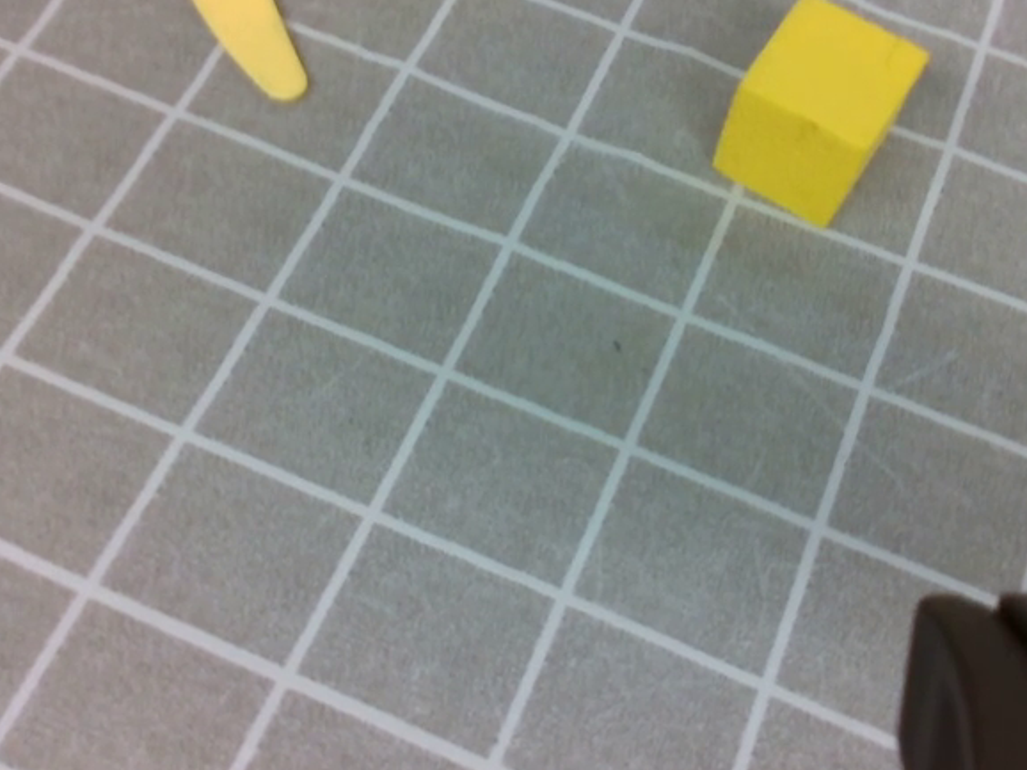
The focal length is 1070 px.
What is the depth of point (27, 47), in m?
0.294
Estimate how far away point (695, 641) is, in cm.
24.2
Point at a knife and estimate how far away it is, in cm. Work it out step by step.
Pixel: (233, 8)
Edge pixels: (208, 27), (276, 0)
Span in pixels = sqrt((276 - 208)^2 + (27 - 0)^2) = 73 px
Actual span: about 2.0 cm
Distance = focal length * actual span / span in pixels = 1070 * 2.0 / 73 = 29.3 cm
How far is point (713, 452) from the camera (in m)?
0.259
